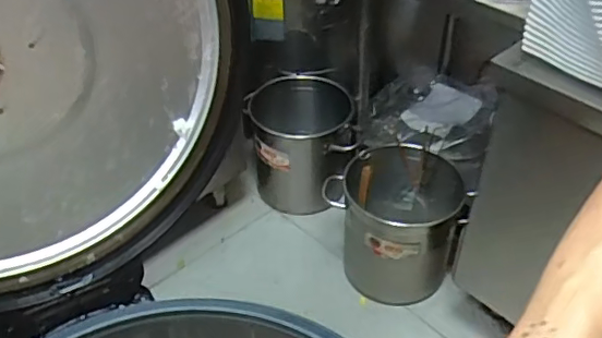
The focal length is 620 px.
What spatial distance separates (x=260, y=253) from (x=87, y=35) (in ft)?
4.588

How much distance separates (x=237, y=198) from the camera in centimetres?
195.7

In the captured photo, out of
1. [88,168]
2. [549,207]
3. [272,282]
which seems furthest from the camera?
[272,282]

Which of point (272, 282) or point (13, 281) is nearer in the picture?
point (13, 281)

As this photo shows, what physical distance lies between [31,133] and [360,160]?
1.178m

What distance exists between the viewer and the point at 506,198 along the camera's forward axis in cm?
127.6

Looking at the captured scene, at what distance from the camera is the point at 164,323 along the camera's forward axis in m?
0.588

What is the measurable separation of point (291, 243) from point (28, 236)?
4.385 ft

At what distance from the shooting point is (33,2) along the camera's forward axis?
1.571 ft

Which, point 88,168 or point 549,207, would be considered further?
point 549,207

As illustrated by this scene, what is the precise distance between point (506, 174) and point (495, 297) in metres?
0.342

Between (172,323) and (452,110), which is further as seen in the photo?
(452,110)

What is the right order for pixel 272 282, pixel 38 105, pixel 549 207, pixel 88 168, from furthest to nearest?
pixel 272 282
pixel 549 207
pixel 88 168
pixel 38 105

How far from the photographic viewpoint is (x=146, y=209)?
60.3 centimetres

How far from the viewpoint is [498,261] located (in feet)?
4.538

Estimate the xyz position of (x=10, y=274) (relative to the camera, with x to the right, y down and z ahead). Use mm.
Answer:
(-264, 96, 560)

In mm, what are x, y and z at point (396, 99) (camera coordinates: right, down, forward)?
(311, -226, 2006)

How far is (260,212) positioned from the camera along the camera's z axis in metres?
1.923

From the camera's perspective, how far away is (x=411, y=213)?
175.5cm

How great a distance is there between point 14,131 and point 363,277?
1.245 m

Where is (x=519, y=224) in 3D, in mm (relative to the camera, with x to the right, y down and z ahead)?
(464, 117, 1307)

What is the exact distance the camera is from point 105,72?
0.534 m

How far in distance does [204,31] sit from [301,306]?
1310 mm
